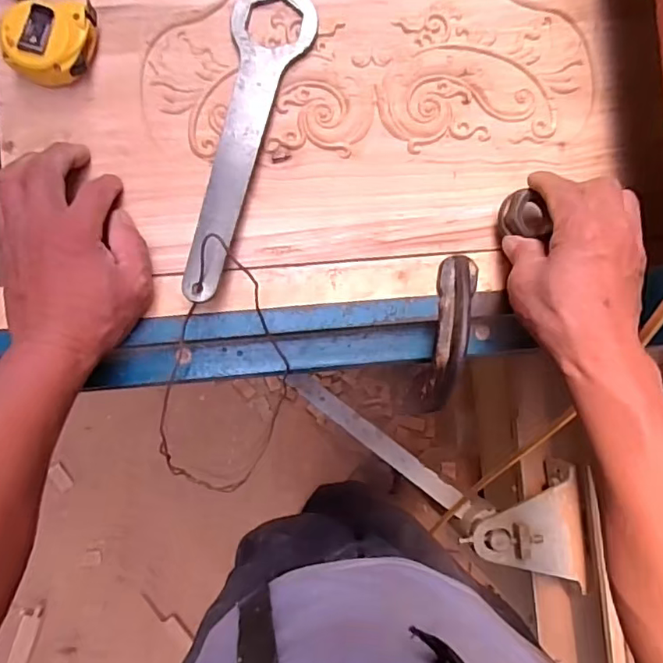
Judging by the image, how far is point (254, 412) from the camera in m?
1.30

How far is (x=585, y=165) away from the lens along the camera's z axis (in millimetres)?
454

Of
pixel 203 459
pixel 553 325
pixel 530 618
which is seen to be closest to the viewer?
pixel 553 325

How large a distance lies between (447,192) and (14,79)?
0.35 meters

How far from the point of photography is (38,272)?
14.95 inches

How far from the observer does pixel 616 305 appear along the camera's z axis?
34.8cm

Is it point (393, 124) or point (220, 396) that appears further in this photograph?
point (220, 396)

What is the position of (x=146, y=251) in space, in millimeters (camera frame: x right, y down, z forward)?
(-139, -59, 419)

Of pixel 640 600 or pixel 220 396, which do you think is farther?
pixel 220 396

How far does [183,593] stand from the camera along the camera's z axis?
126.6cm

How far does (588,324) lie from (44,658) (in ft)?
4.69

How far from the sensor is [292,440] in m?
1.34

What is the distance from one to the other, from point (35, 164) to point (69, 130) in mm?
67

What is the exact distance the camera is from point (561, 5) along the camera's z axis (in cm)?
46.5

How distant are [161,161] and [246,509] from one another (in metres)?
1.05

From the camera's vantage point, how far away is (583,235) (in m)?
0.35

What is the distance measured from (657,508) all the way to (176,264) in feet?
1.19

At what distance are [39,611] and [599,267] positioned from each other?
1405mm

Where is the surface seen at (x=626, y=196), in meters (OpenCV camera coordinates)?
(0.208, -0.094, 0.388)

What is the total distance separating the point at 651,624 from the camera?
294 millimetres

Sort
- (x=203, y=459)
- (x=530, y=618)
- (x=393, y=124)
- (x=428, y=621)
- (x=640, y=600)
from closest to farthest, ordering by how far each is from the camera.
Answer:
(x=640, y=600), (x=428, y=621), (x=393, y=124), (x=530, y=618), (x=203, y=459)

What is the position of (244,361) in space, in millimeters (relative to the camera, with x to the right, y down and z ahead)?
(-73, 26, 464)

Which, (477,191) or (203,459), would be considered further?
(203,459)
